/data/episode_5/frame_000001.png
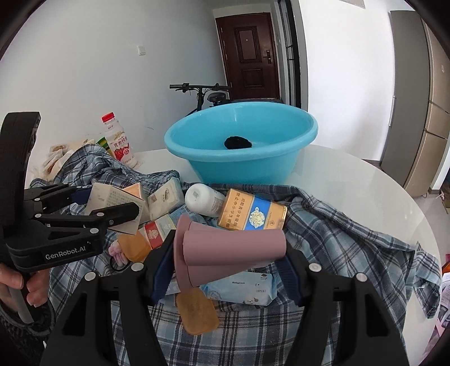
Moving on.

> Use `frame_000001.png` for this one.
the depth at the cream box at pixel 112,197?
About 0.141 m.
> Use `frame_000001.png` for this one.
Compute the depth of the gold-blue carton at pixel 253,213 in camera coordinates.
About 0.221 m.
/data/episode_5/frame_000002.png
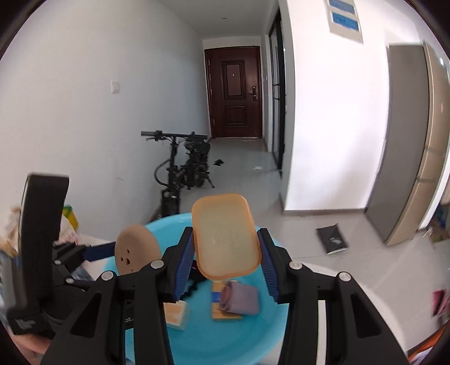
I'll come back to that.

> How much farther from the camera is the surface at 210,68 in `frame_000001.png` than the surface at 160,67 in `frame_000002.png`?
0.983 m.
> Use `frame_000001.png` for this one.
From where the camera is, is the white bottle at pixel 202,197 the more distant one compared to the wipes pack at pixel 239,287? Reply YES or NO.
YES.
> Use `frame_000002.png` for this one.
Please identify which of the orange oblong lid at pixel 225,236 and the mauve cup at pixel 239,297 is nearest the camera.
The orange oblong lid.
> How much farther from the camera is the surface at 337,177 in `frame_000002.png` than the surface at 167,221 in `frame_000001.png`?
1.017 m.
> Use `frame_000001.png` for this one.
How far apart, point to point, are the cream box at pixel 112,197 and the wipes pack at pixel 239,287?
About 0.164 m.
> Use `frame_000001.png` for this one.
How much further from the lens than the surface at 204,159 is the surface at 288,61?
About 1.904 m.
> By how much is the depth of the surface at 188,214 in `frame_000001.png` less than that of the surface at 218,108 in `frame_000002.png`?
3.337 m.
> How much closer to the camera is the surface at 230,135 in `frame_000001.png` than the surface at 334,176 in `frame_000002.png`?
0.833 m.
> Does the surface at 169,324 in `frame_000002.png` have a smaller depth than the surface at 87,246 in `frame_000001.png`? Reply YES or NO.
NO.
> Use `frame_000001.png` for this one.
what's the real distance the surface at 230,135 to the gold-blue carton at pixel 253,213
About 0.297 m.
